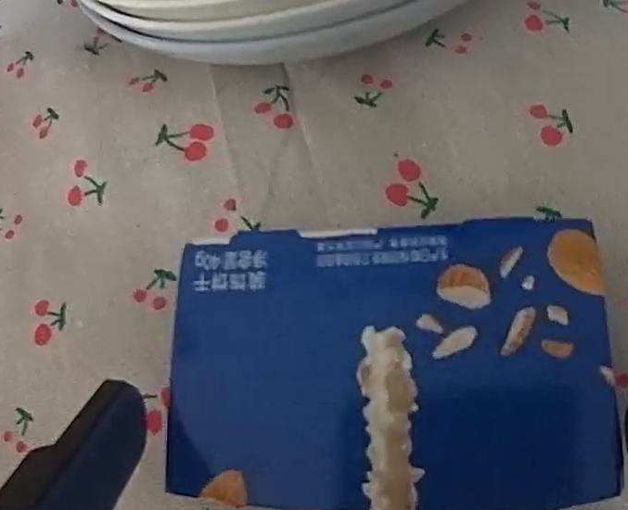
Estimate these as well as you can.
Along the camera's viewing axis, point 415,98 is 15.5 cm out.
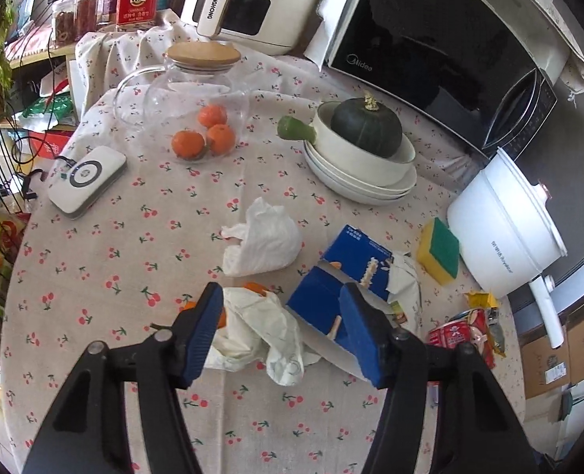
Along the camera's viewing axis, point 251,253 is 17.6 cm out.
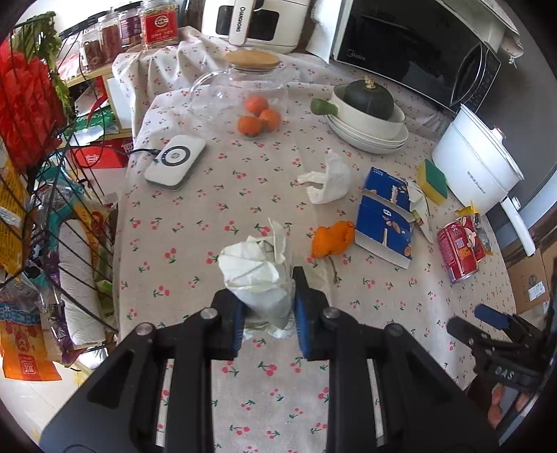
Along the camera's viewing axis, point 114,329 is 16.3 cm out.
